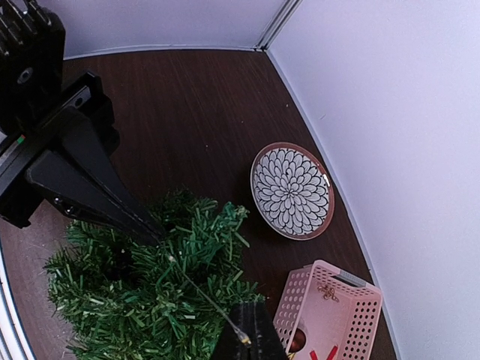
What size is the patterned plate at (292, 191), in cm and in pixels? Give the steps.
Actual span ≈ 20.6 cm
Edges: (273, 143), (311, 238)
Apparent span = √((311 - 273)² + (238 - 143)²) = 102 px
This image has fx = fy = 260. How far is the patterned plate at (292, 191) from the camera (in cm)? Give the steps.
Distance from the camera = focal length × actual span / apparent span = 260 × 20.6 / 102 = 52.5 cm
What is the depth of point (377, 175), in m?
0.54
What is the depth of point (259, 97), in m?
0.61
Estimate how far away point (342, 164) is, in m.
0.62
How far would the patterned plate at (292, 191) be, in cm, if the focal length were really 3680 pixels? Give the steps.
Distance from the camera = focal length × actual span / apparent span = 3680 × 20.6 / 102 = 743.2 cm
